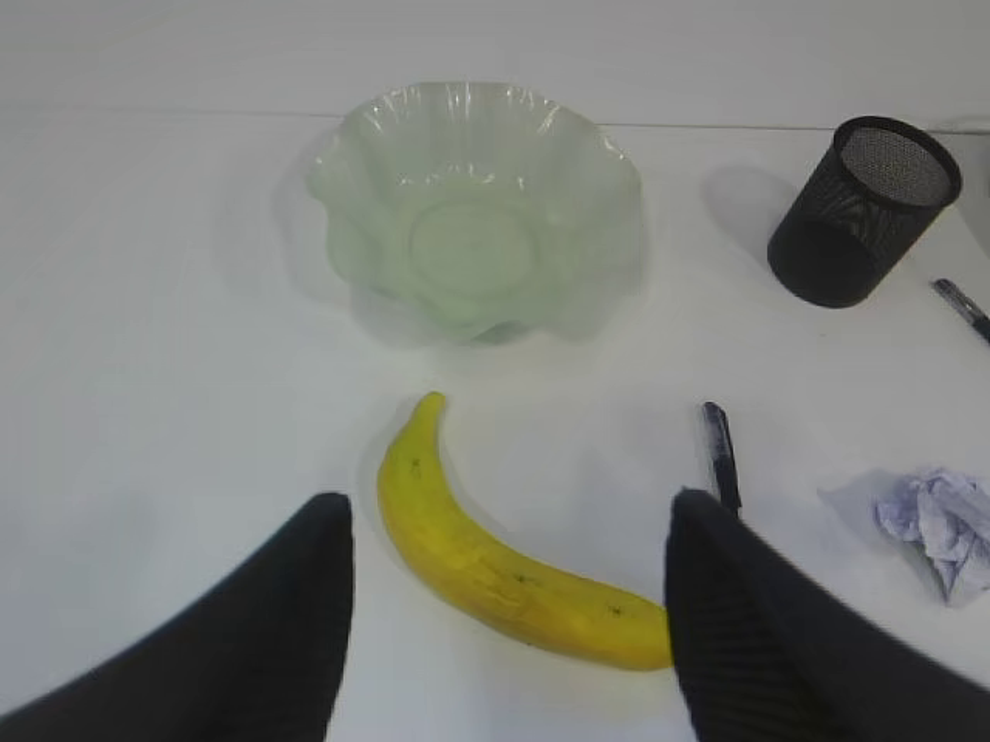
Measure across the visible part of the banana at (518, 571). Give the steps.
True size ≈ 15.8 cm
Edge pixels: (390, 447), (617, 666)
Size in pixels = √((617 − 390)² + (666 − 447)²) = 315 px
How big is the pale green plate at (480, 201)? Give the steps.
True size ≈ 20.2 cm
Edge pixels: (328, 217), (640, 202)
Size in pixels = √((640 − 328)² + (217 − 202)²) = 312 px
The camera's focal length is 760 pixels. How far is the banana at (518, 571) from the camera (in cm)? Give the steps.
Depth = focal length × true size ÷ size in pixels = 760 × 15.8 ÷ 315 = 38.1 cm
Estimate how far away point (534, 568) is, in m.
0.377
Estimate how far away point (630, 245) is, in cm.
49.2
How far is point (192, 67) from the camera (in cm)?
59.0
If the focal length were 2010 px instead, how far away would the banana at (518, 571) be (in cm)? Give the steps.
Depth = focal length × true size ÷ size in pixels = 2010 × 15.8 ÷ 315 = 100.8 cm
